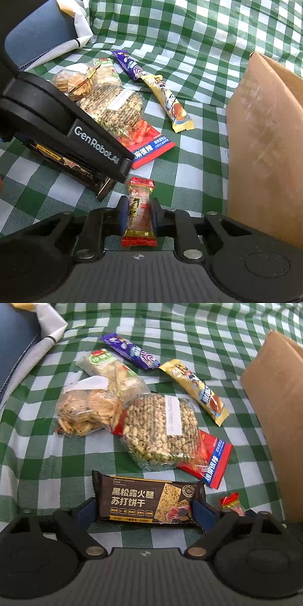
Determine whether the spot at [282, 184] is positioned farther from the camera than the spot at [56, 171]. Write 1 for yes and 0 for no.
0
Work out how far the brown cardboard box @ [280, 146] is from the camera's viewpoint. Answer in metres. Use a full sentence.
Measured from the camera, the brown cardboard box @ [280, 146] is 0.124 m away.
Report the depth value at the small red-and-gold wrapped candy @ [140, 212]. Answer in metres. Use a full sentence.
The depth at the small red-and-gold wrapped candy @ [140, 212] is 0.131 m.
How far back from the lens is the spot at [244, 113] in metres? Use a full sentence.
The range from the camera to the spot at [244, 113] is 0.225 m.
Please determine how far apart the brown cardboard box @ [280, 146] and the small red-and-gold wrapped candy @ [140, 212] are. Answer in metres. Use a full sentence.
A string stretched from the brown cardboard box @ [280, 146] to the small red-and-gold wrapped candy @ [140, 212] would measure 0.126 m.
